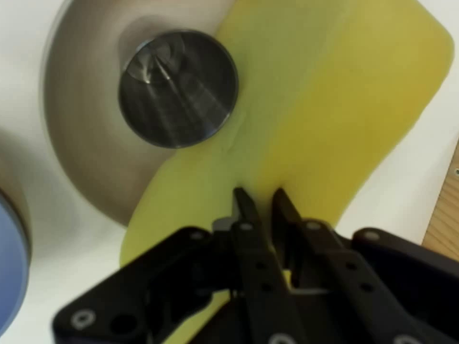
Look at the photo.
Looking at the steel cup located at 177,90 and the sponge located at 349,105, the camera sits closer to the sponge.
